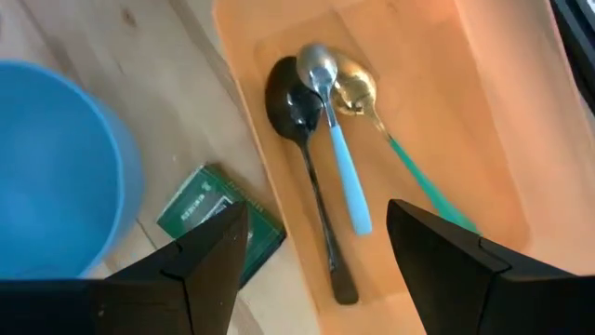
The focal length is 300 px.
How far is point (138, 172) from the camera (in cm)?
21.3
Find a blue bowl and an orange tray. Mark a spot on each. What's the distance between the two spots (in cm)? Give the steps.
Blue bowl: pixel (71, 172), depth ≈ 24.6 cm
Orange tray: pixel (488, 120), depth ≈ 23.7 cm
Gap in the image plane ≈ 33.9 cm
Depth gap = 24.6 - 23.7 = 0.9 cm
Distance = √(gap in the image plane² + depth gap²) = √(33.9² + 0.9²) = 33.9 cm
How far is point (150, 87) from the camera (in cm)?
25.0
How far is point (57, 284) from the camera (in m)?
0.04
